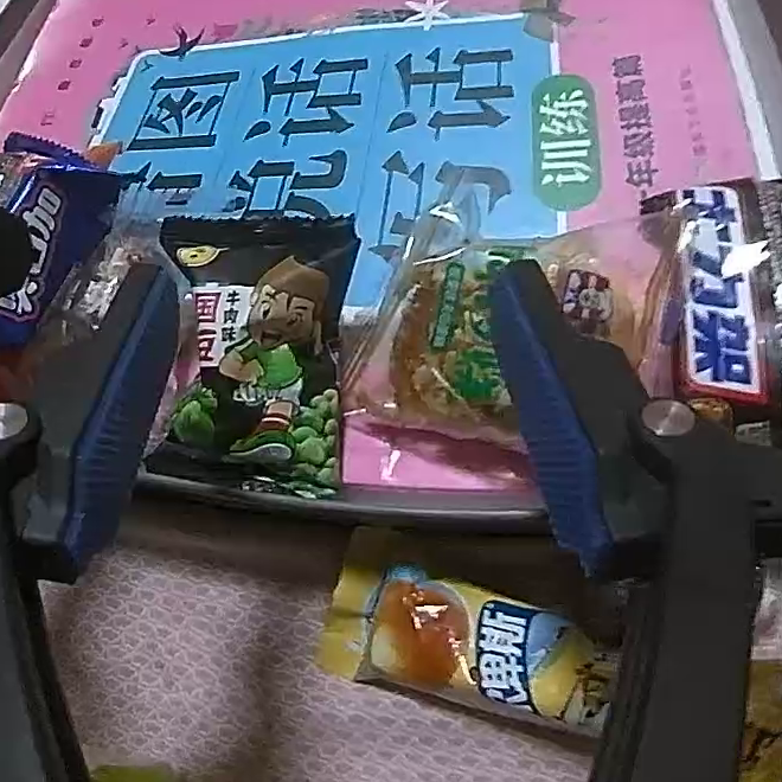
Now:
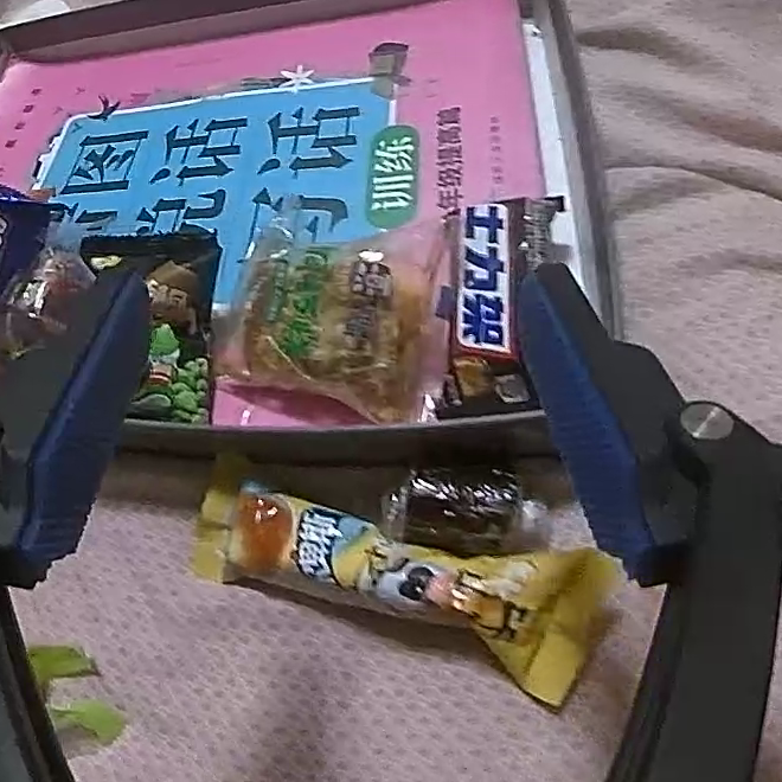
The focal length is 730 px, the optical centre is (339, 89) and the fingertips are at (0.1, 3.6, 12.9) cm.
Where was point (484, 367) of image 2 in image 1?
[724, 412]
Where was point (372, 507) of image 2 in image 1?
[570, 595]
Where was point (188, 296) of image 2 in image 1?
[315, 307]
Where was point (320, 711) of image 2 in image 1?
out of view
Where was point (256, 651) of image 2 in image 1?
[401, 769]
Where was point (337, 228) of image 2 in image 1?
[498, 207]
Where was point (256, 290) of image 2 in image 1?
[410, 299]
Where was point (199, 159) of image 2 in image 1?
[308, 110]
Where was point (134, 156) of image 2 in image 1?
[222, 105]
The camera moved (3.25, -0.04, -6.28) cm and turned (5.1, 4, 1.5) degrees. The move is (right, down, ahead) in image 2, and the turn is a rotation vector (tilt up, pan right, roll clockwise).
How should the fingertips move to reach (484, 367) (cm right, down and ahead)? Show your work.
Same point in image 1: (724, 412)
Lens distortion: too large to triangulate
Depth by eye ≈ 18.5 cm
Right of the camera ≈ 3.9 cm
Down from the camera ≈ 7.5 cm
Offset = (right, down, depth) − fingertips = (3.9, 7.5, 18.5) − (0.1, 3.6, 12.9) = (3.8, 3.9, 5.6) cm
If I closed now, would that point be between the fingertips? no
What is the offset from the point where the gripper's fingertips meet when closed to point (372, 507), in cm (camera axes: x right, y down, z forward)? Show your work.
Same point in image 1: (570, 595)
Lens distortion: too large to triangulate
Depth by eye ≈ 17.8 cm
Right of the camera ≈ 0.9 cm
Down from the camera ≈ 11.6 cm
Offset = (right, down, depth) − fingertips = (0.9, 11.6, 17.8) − (0.1, 3.6, 12.9) = (0.8, 8.0, 4.9) cm
If I closed now, would that point be between the fingertips? no
